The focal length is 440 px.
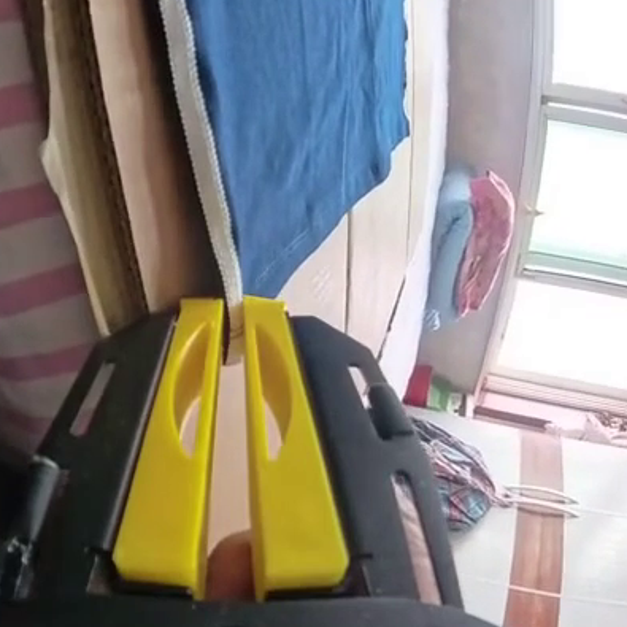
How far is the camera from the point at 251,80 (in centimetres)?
25.4

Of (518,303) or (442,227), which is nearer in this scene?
(442,227)

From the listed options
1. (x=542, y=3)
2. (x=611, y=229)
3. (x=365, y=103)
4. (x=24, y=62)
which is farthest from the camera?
(x=611, y=229)

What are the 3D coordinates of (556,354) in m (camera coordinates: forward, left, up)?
(3.401, -1.997, -0.329)

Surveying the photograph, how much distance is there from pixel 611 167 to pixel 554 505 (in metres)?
2.233

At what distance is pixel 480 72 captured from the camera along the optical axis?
247.4 centimetres

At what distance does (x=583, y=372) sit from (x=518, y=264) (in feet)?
3.936

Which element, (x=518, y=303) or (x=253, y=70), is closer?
(x=253, y=70)

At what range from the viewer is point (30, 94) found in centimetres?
15.7

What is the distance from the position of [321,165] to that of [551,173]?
305.4 cm

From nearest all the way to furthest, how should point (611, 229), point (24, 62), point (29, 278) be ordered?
1. point (24, 62)
2. point (29, 278)
3. point (611, 229)

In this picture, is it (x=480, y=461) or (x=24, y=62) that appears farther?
(x=480, y=461)

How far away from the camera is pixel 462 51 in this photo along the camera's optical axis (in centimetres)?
243.4

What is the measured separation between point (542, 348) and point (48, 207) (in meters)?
3.806

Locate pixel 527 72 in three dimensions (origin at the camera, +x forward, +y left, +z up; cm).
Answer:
(241.9, -139.1, 146.7)

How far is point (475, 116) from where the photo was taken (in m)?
2.609

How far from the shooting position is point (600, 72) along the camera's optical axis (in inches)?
95.22

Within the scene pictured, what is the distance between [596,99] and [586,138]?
27.8 centimetres

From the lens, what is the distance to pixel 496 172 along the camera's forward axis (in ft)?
8.997

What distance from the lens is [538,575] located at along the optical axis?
2.010 m

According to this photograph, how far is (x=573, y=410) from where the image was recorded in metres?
3.303

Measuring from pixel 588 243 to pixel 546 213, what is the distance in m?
0.407

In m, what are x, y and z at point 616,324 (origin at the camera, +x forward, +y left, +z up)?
(3.140, -2.412, -0.089)
